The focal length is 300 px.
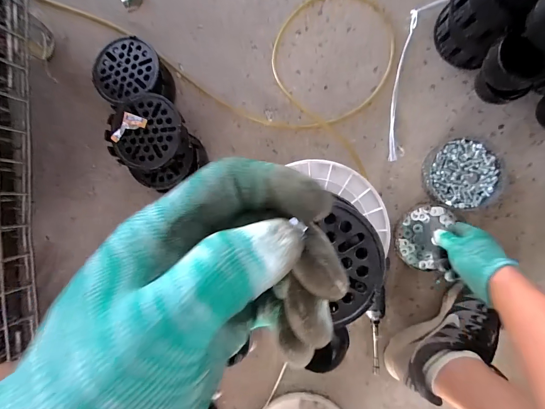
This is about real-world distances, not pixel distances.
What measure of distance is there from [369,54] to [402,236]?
14.18 inches

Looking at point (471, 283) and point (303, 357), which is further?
point (471, 283)

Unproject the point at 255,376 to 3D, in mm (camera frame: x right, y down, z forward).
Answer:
(-36, 367, 639)

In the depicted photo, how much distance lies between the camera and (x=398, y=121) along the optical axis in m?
0.586

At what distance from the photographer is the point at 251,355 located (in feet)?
2.052

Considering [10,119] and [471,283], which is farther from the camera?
[10,119]

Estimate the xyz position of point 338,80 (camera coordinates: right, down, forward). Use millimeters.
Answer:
(130, -244, 591)

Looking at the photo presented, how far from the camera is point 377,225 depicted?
39.2cm

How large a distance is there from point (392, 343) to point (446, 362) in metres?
0.102

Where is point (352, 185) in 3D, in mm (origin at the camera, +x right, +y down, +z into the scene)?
(105, -25, 391)

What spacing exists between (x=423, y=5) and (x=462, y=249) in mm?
462

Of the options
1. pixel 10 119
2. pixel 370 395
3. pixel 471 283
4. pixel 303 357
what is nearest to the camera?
pixel 303 357

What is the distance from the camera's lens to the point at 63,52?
0.609m

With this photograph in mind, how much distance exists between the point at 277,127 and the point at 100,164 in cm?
41.7

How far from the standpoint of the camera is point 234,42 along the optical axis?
0.598 m

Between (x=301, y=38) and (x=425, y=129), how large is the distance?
0.990ft

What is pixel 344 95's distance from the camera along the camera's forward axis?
0.592m

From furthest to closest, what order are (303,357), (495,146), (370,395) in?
(370,395)
(495,146)
(303,357)

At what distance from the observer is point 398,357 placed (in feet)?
1.867

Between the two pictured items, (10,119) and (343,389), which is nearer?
(10,119)

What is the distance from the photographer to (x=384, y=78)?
581mm

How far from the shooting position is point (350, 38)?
22.99 inches

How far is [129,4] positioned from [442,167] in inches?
27.69
